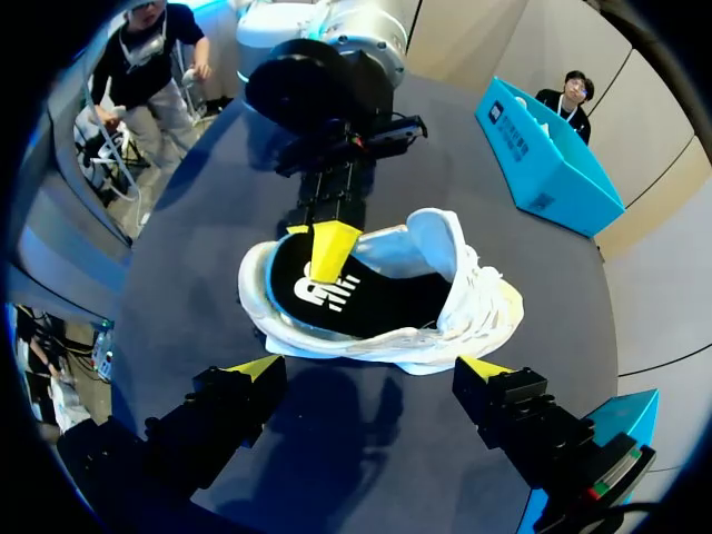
- Need depth of the surface at (x=549, y=280) from the camera.
A: 13 inches
B: 6 inches
C: 8 inches
- A: 13 inches
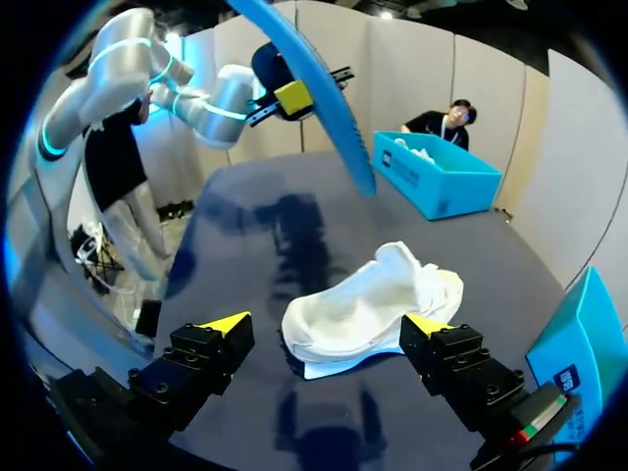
- Need depth of the insole at (x=314, y=88) from the camera.
A: 4 inches
B: 3 inches
- A: 4 inches
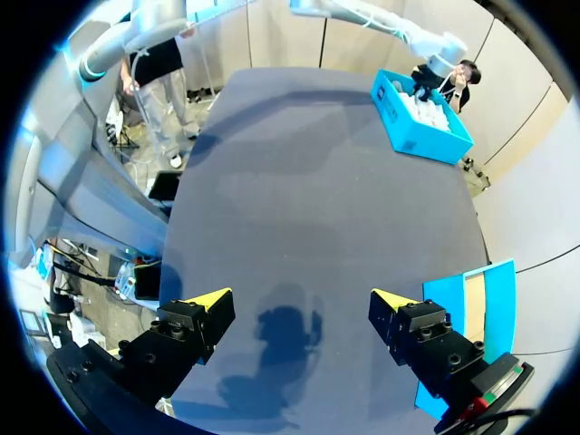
- Need depth of the shoebox at (x=422, y=136) from the camera.
A: 18 inches
B: 31 inches
- A: 18 inches
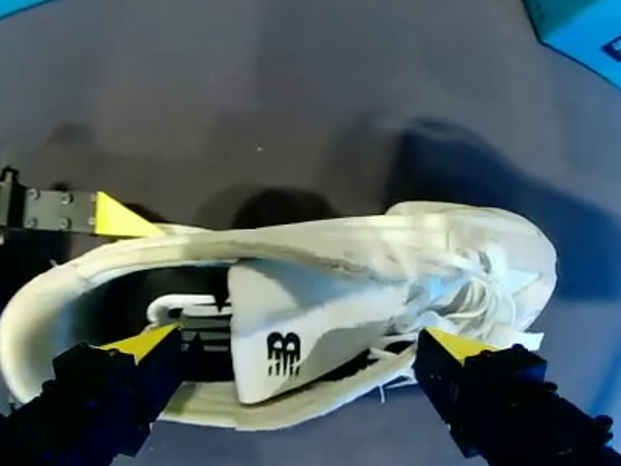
- Need depth of the white tongue at (x=288, y=332) from the camera.
A: 18 inches
B: 40 inches
C: 8 inches
D: 4 inches
- D: 4 inches
